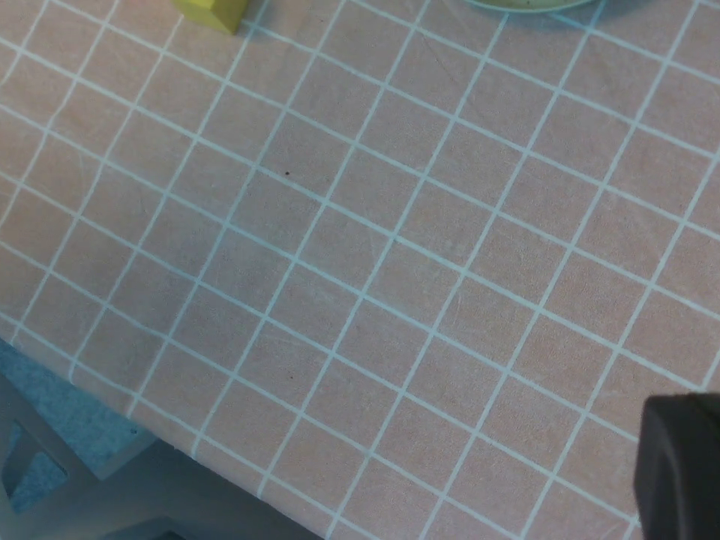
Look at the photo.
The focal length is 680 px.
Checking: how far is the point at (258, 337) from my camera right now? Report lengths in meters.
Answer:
Approx. 0.422 meters
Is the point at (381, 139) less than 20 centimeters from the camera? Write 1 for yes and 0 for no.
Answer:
0
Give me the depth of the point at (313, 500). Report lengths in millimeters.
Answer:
Approx. 401 millimeters
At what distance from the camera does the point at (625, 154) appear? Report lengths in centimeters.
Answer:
Approx. 38.2 centimeters
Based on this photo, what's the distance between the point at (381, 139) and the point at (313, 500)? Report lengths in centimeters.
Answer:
Approx. 22.0 centimeters
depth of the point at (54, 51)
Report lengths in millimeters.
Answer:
Approx. 481 millimeters
